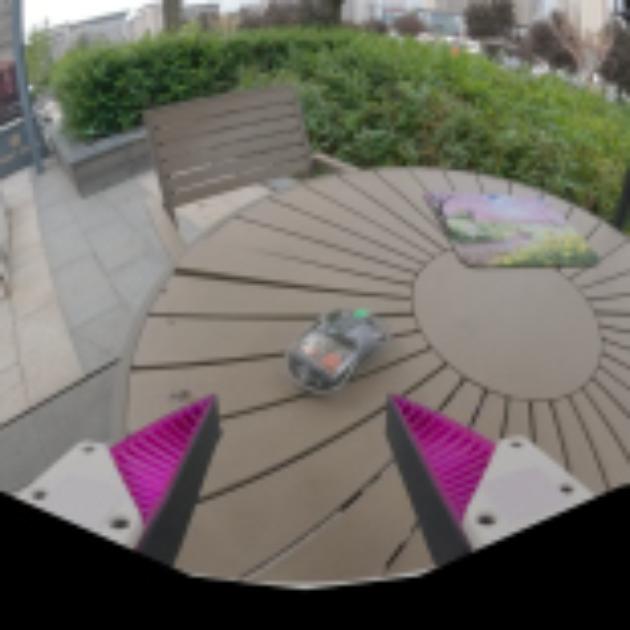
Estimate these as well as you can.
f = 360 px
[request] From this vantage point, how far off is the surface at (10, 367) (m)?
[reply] Approximately 1.19 m.
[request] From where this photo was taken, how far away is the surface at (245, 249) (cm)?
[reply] Approximately 45 cm.
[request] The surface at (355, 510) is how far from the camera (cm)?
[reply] Approximately 22 cm.
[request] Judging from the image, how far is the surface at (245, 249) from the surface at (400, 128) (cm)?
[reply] Approximately 199 cm.
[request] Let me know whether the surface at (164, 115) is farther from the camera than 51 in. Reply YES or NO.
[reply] NO.
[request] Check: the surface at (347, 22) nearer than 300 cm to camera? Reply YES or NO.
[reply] NO.
